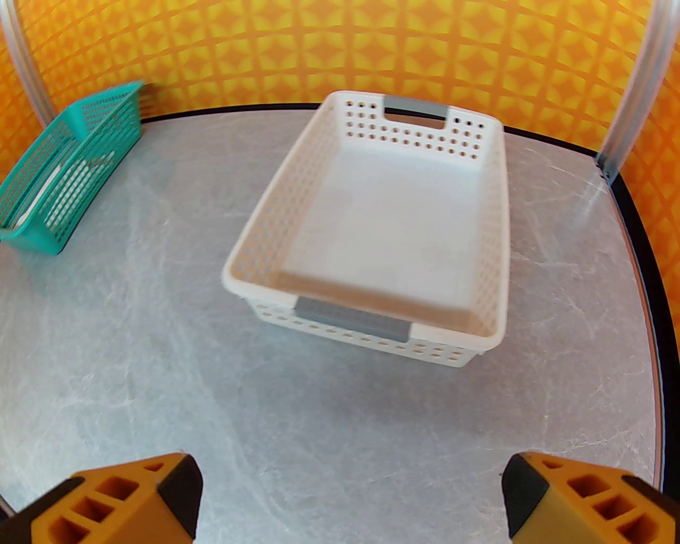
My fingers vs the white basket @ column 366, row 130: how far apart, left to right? right by 2.6 cm
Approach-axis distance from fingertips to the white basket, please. 40.9 cm
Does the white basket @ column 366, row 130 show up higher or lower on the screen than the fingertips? higher
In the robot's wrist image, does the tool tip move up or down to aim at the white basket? up
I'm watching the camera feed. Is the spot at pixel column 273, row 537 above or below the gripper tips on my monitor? below
